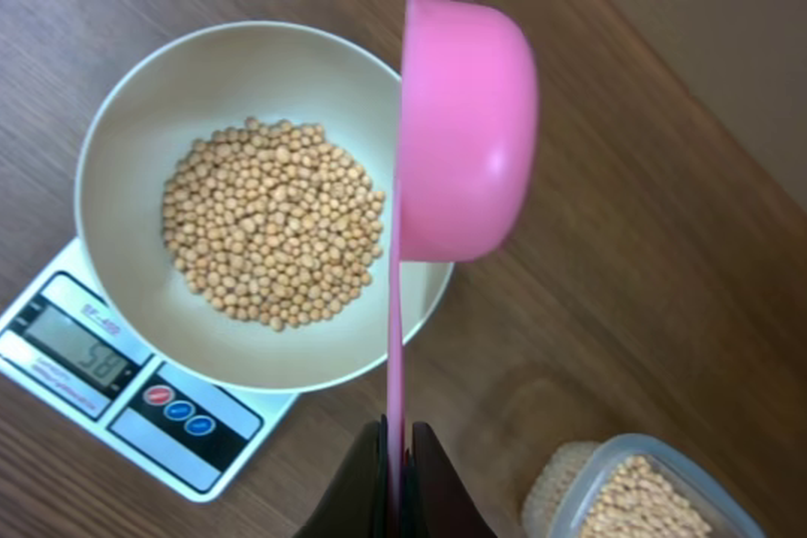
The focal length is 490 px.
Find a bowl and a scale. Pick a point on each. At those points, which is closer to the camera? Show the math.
Bowl: at (274, 72), depth ≈ 24.0 cm
Scale: at (187, 426), depth ≈ 27.3 cm
Depths: 24.0 < 27.3
Answer: bowl
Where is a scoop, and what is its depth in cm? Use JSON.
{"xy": [470, 88], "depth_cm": 10.5}
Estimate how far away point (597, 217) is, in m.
0.386
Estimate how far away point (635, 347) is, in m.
0.387
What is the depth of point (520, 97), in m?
0.106
